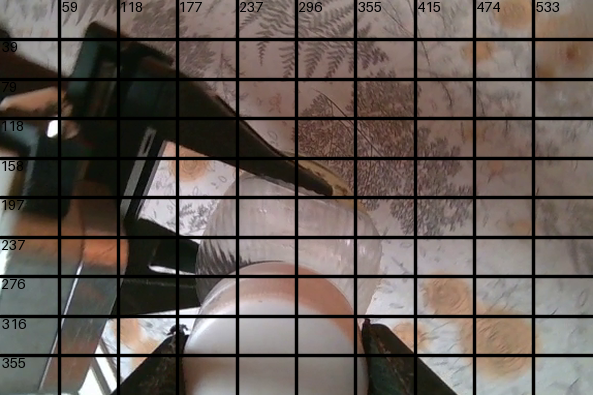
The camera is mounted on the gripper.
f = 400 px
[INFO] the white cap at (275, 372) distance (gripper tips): 11 millimeters
